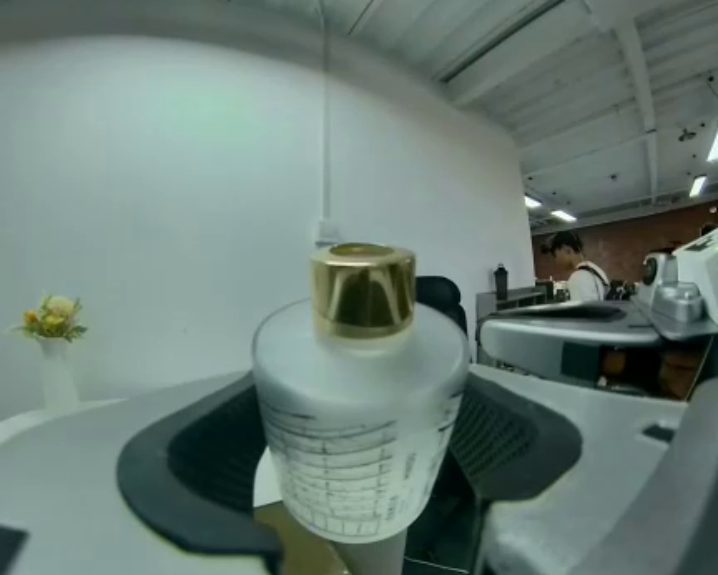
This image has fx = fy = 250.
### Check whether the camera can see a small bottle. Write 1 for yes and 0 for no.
1

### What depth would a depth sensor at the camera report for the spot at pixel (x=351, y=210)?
About 41.1 inches.

